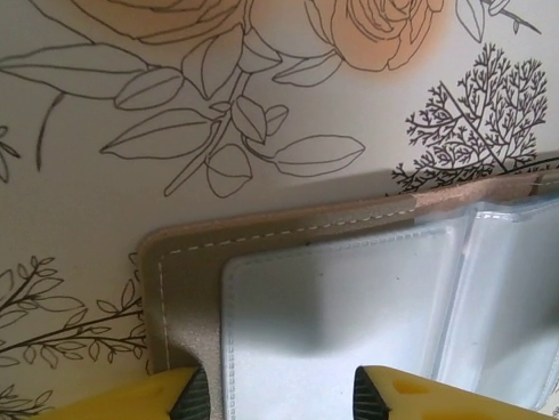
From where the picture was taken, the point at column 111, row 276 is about 8 centimetres away.
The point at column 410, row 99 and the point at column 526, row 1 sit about 3 centimetres from each other.
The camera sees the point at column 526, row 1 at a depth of 10 centimetres.
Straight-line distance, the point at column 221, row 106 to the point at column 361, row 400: 6 centimetres.
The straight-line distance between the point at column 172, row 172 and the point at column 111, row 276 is 2 centimetres.
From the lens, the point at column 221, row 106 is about 7 centimetres away.
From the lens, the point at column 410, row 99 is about 9 centimetres away.
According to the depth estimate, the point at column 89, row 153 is 7 centimetres from the camera.
